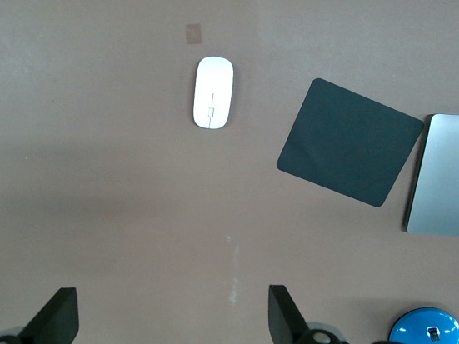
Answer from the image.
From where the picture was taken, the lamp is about 60 centimetres away.
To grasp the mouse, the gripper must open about 6 centimetres.
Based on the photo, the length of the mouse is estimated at 11 centimetres.
